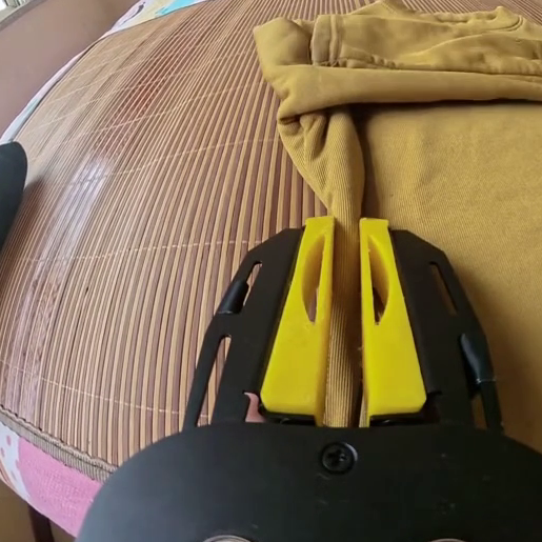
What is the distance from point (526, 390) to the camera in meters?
0.112

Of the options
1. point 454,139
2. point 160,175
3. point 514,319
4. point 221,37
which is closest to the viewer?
point 514,319

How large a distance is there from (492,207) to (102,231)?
33.6 cm

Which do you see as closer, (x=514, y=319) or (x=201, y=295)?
(x=514, y=319)

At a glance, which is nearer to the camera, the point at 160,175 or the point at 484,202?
the point at 484,202

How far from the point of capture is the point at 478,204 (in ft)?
0.527

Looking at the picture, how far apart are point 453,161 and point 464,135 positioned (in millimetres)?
35

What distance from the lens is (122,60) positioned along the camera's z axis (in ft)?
1.805

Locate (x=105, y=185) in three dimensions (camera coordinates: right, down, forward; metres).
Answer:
(-0.192, -0.087, 0.312)

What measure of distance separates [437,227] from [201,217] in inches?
6.98

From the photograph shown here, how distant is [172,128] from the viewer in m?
0.321

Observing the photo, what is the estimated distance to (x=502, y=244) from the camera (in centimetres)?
14.5

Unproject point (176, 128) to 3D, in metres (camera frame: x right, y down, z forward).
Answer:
(-0.116, -0.156, 0.317)

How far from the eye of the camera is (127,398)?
0.192m

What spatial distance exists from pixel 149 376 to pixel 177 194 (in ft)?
0.500

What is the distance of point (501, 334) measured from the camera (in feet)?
0.419

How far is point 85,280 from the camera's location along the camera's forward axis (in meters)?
0.257

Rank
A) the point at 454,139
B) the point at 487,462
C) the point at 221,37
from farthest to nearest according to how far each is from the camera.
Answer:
the point at 221,37 → the point at 454,139 → the point at 487,462

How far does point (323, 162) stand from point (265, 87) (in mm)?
171

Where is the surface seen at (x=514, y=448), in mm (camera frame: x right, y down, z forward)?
(45, 39, 41)

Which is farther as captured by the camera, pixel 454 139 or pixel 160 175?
pixel 160 175

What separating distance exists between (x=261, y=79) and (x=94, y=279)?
11.12 inches

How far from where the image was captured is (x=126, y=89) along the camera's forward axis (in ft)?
1.429
